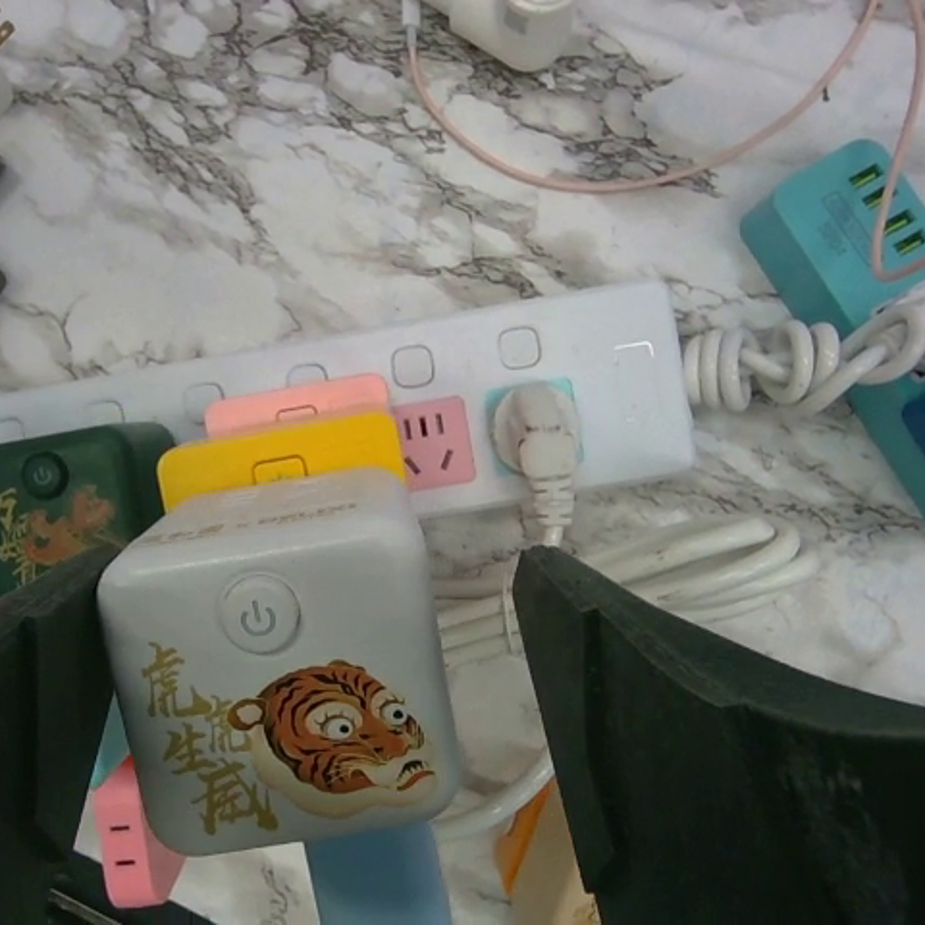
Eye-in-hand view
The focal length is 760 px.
What is the current distance between the fingertips and the teal power strip at pixel (808, 232)? 10.3 inches
Is the long white power strip at pixel (604, 345) leftward or rightward of the gripper? right
Tell me whether the pink outlet at pixel (436, 442) is left or right of the end effector. right
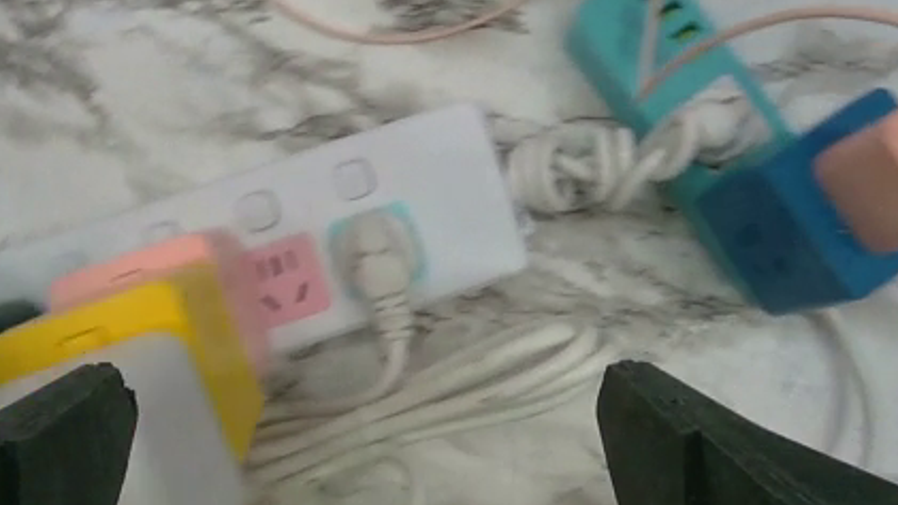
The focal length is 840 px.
What is the current distance between the fingertips and the white power strip at pixel (427, 167)? 8.3 inches
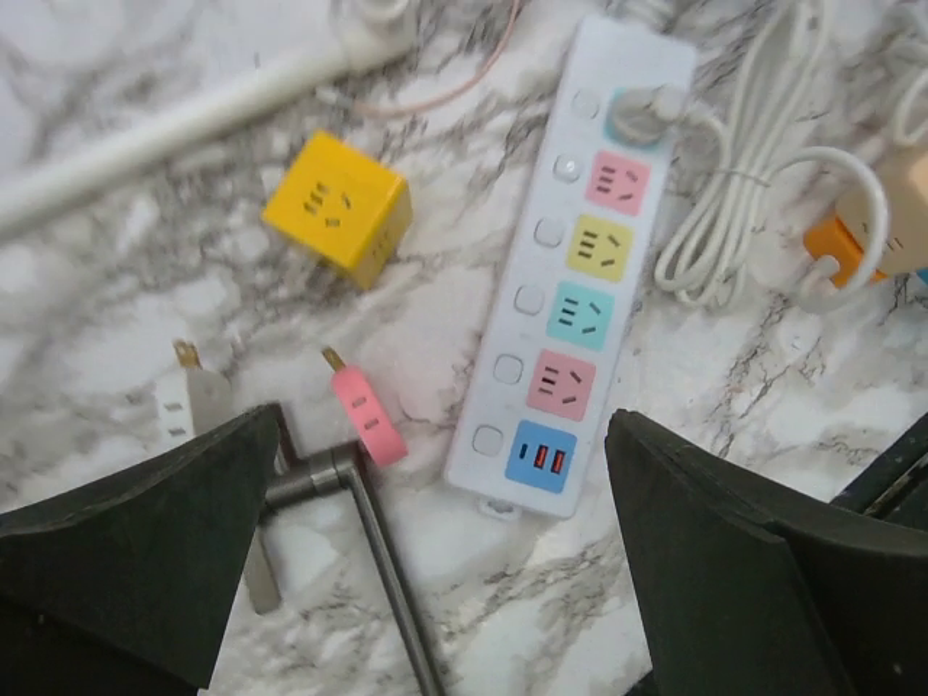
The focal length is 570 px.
What is the current distance between the fingertips and the plug at pixel (379, 434)? 5.6 inches
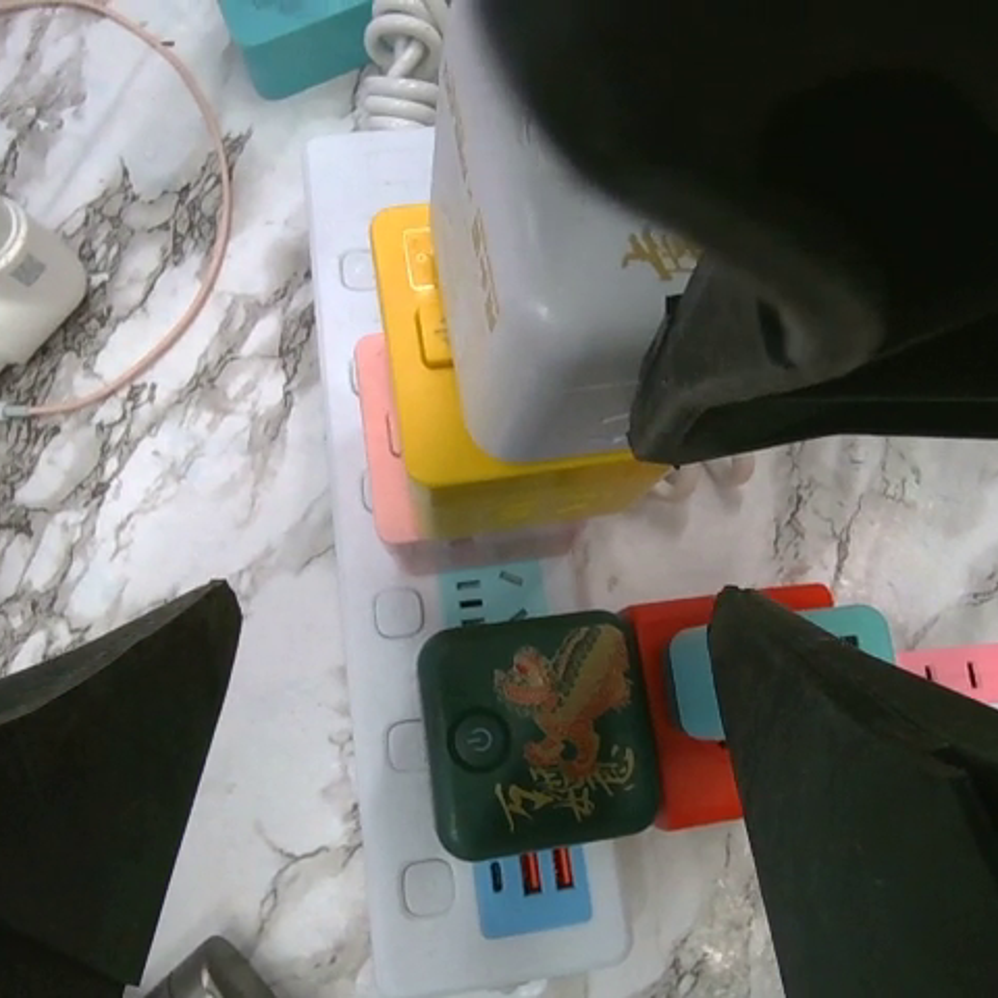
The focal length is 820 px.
What is the current distance between the fingertips and the teal power strip at pixel (300, 42)? 11.6 inches
